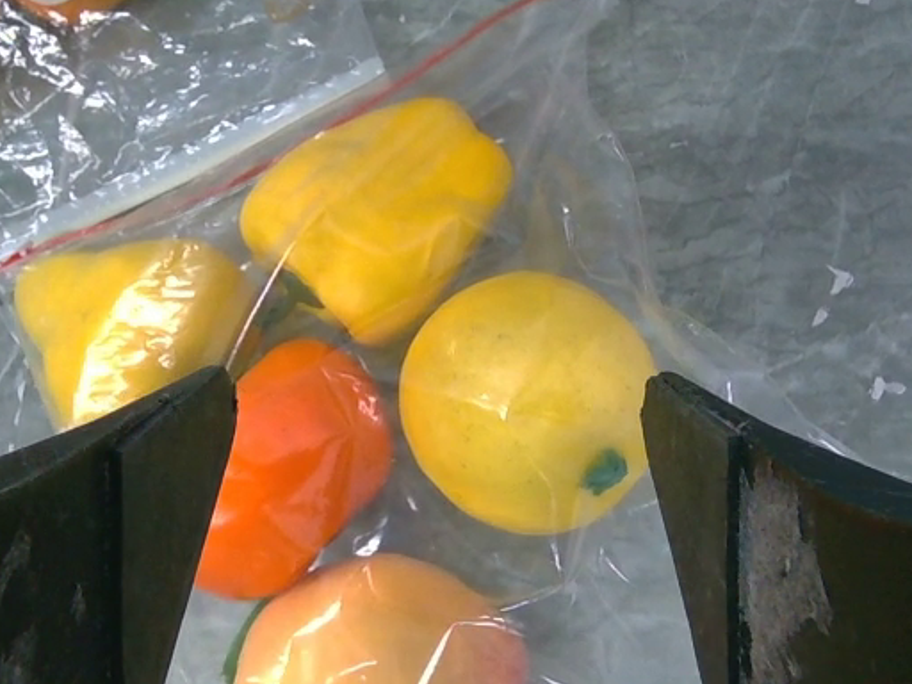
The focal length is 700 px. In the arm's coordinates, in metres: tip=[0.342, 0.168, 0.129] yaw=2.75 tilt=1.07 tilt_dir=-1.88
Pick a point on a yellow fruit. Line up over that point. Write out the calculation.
Yellow fruit: at (524, 376)
Spot straight below the gripper: (475, 389)
Error right in the picture ≈ 0.013 m
Error up in the picture ≈ 0.003 m
Picture right, in the arm's axes = (cos(yaw), sin(yaw)) = (cos(2.75), sin(2.75)) = (-0.924, 0.382)
Picture up, in the arm's axes = (-sin(yaw), cos(yaw)) = (-0.382, -0.924)
Move = error right × picture right + error up × picture up = 0.013 × (-0.924, 0.382) + 0.003 × (-0.382, -0.924) = (-0.013, 0.002) m
New position = tip + move = (0.342, 0.168) + (-0.013, 0.002) = (0.329, 0.170) m
Distance to move = √((-0.013)² + 0.002²) = 0.013 m
Lined up before moving (within 0.02 m)? 0.013 < 0.02, so yes
